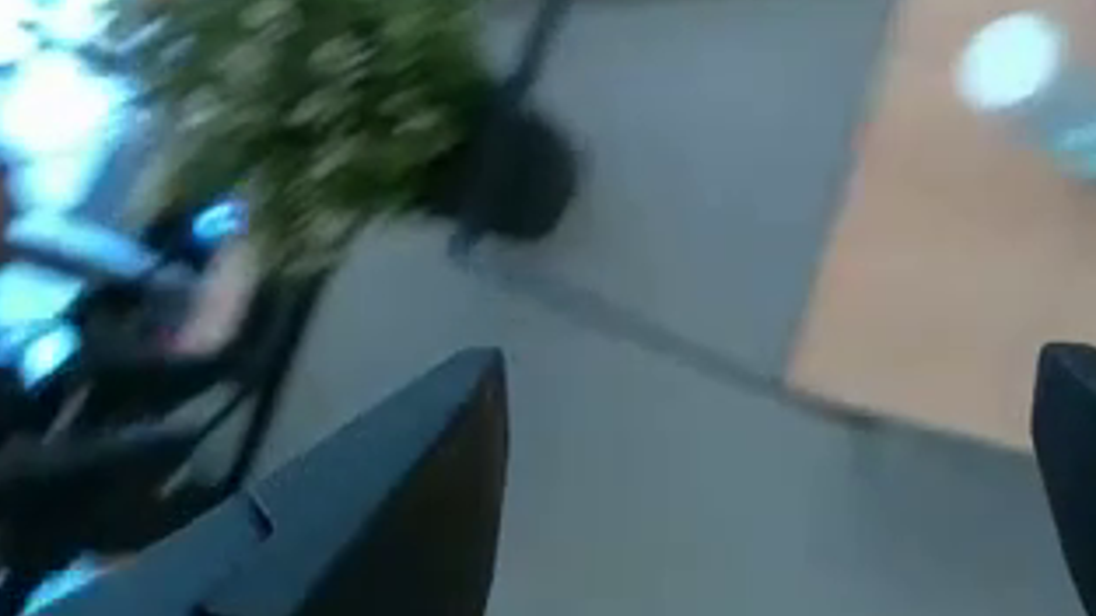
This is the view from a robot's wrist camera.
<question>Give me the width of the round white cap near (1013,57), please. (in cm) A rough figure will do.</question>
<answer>Roughly 3 centimetres.</answer>
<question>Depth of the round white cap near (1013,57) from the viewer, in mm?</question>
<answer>287 millimetres or so.</answer>
